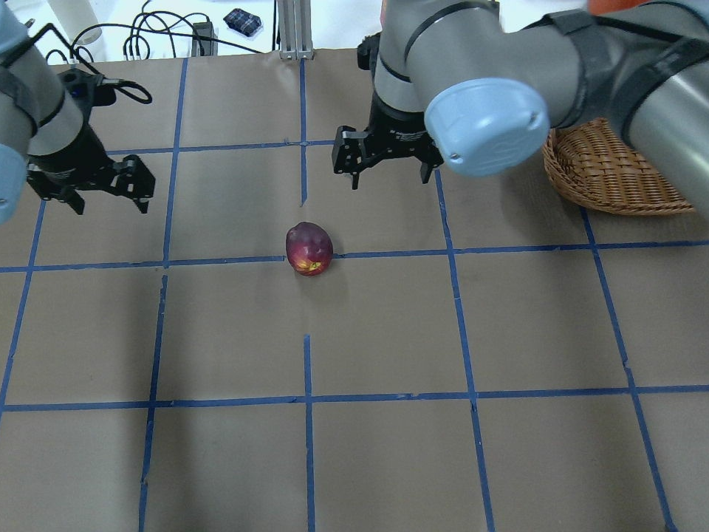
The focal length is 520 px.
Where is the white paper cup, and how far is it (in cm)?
(75, 16), 116.8 cm
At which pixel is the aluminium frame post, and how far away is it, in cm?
(295, 40), 102.6 cm
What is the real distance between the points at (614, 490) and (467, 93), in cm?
64.9
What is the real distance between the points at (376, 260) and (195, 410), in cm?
37.9
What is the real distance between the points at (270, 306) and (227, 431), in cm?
20.7
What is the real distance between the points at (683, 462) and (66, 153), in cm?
90.0
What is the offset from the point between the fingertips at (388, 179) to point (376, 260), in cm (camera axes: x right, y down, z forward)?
1.4, 10.4, 19.0
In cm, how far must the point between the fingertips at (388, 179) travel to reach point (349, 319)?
25.3
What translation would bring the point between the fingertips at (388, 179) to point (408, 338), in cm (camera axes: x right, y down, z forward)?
5.7, 22.8, 13.7
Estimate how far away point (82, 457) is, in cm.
76.8
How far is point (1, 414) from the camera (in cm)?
80.1
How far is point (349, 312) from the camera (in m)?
0.84
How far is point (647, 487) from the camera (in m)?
0.71
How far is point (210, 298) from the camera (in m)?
0.86
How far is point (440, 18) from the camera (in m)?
0.38
